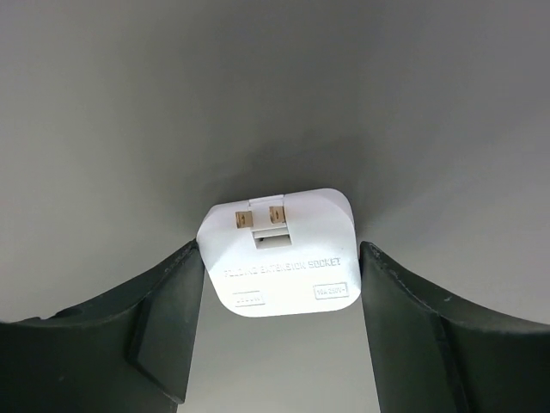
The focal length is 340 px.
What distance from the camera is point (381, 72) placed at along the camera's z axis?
0.393 feet

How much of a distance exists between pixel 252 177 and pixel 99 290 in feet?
0.356

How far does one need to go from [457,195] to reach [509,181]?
2.2cm

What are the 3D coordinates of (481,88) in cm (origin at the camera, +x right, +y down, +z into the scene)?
(7.5, -4.4, 12.2)

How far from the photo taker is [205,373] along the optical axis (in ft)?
0.721

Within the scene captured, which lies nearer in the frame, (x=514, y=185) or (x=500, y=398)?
(x=500, y=398)

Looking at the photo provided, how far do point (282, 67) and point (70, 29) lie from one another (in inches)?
2.85

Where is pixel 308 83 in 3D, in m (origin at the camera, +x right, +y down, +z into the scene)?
(0.011, -0.045, 0.122)

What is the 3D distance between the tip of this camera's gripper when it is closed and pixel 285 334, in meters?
0.074

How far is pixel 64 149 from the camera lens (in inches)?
5.32

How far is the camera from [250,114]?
12.8 centimetres

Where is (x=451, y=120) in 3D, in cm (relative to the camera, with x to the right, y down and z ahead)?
(6.7, -3.3, 12.9)

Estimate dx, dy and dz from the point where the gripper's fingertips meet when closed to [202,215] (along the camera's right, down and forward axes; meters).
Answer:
(-0.036, -0.015, 0.003)

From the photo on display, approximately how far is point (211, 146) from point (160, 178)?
1.08 inches

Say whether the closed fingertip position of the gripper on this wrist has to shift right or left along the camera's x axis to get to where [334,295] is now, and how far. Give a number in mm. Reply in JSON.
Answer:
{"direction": "right", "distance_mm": 23}

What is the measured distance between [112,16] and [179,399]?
12.8cm

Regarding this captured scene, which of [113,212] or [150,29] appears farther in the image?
[113,212]

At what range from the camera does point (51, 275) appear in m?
0.172

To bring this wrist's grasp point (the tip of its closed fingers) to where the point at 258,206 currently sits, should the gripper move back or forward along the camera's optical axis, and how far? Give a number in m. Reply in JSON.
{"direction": "back", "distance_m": 0.018}

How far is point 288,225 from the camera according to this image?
0.127m

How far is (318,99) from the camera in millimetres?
125

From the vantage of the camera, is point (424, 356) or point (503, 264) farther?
point (503, 264)

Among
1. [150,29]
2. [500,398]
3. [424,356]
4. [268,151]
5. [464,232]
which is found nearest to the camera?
[500,398]

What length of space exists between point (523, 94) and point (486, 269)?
0.292 feet

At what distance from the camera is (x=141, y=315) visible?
0.080m

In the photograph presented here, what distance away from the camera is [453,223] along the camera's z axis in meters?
0.155

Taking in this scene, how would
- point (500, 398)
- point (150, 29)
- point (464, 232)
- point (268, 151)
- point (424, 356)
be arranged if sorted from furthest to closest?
1. point (464, 232)
2. point (268, 151)
3. point (150, 29)
4. point (424, 356)
5. point (500, 398)
